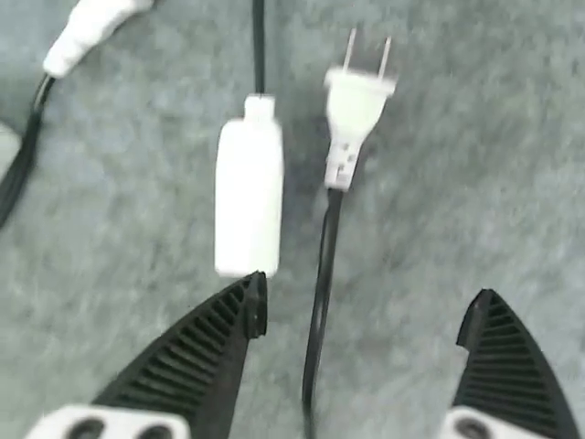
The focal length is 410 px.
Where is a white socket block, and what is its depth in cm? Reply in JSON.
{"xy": [249, 196], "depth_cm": 14.3}
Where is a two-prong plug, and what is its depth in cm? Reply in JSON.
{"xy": [356, 96], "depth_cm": 15.2}
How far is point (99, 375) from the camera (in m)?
0.177
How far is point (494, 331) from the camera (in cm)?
10.3
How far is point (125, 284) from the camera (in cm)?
16.9
